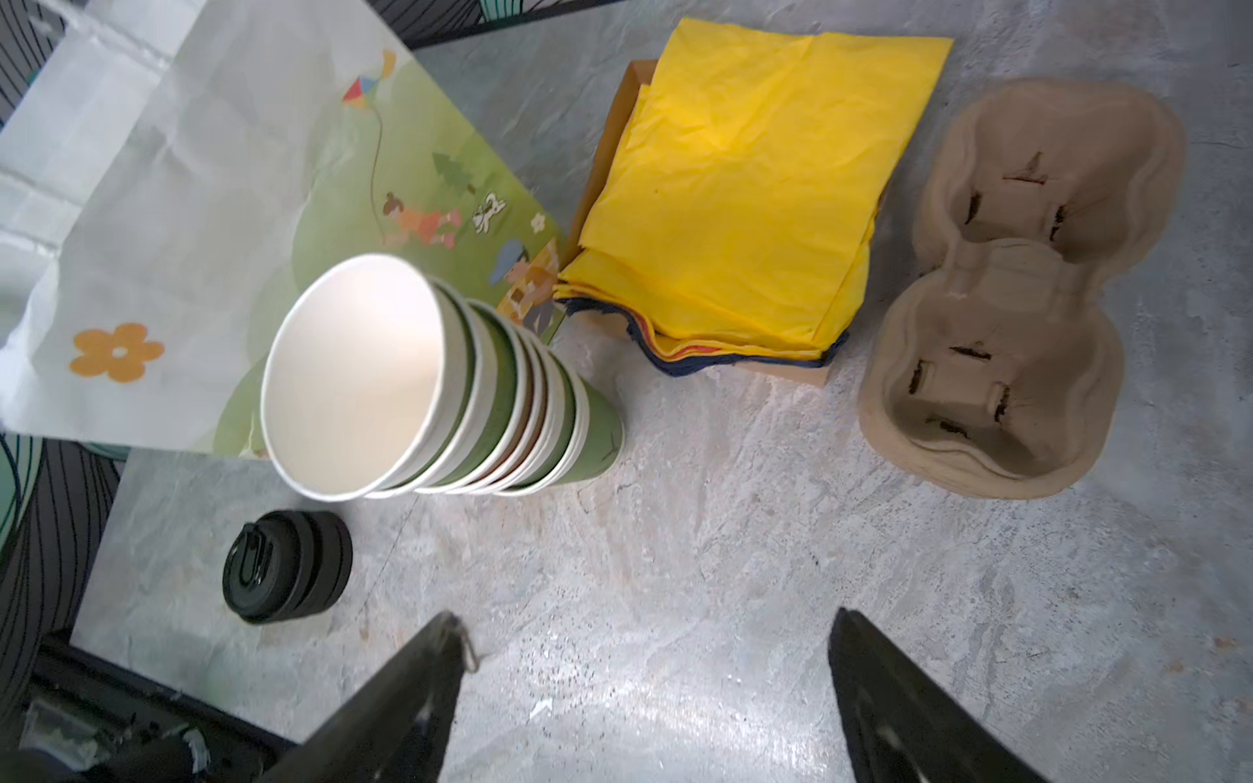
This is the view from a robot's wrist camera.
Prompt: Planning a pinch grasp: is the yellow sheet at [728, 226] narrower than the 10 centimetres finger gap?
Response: No

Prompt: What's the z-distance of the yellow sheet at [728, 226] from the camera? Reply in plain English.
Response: Estimated at 32.2 centimetres.

